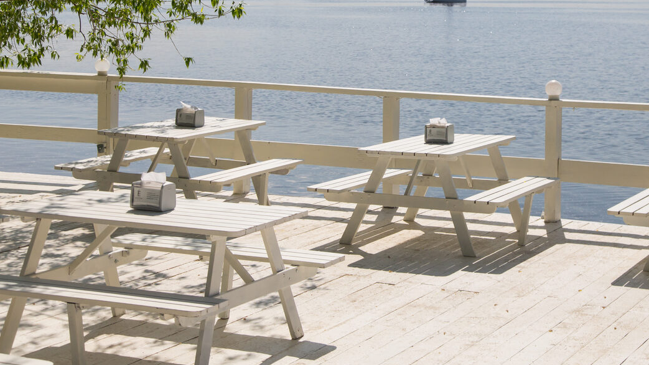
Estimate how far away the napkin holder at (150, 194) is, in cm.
378.9
